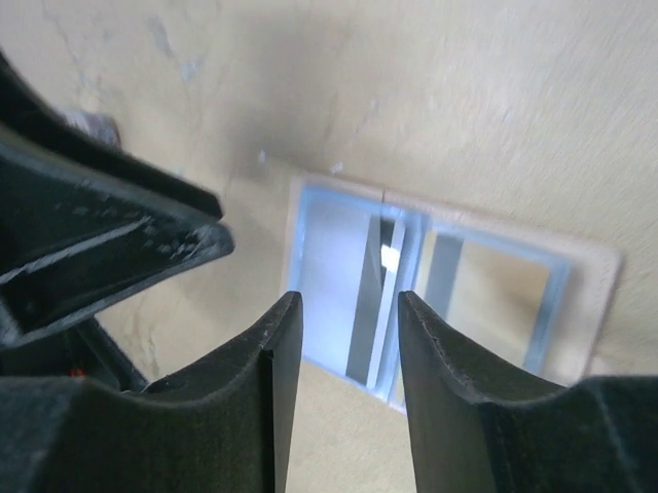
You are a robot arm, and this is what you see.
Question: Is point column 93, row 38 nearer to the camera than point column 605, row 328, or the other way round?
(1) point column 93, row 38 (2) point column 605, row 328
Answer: 2

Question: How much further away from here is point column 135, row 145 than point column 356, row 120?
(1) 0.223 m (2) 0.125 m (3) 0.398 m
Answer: 2

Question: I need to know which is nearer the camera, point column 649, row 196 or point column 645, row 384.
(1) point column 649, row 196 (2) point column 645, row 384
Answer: 2

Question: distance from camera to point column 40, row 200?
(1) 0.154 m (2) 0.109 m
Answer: 1

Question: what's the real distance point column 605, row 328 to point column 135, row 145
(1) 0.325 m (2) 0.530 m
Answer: 1

